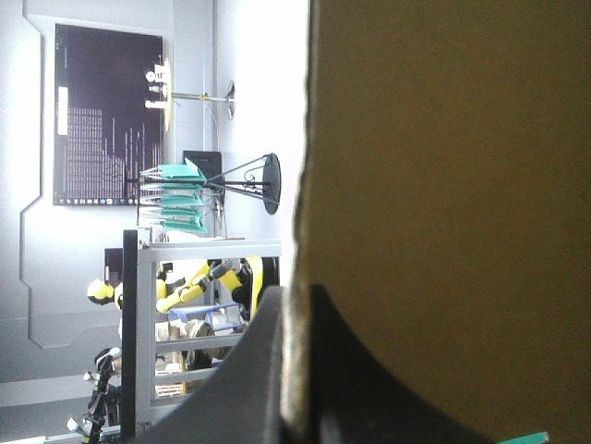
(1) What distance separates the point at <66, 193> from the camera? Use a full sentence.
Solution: Relative to the camera, the point at <66, 193> sits at a depth of 5.7 metres.
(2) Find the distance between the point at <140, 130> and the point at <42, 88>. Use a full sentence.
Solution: The real-world distance between the point at <140, 130> and the point at <42, 88> is approximately 1.3 metres.
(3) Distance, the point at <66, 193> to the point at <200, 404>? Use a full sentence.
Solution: A string stretched from the point at <66, 193> to the point at <200, 404> would measure 6.3 metres.
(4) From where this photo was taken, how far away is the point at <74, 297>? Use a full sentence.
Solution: The picture puts the point at <74, 297> at a depth of 5.6 metres.
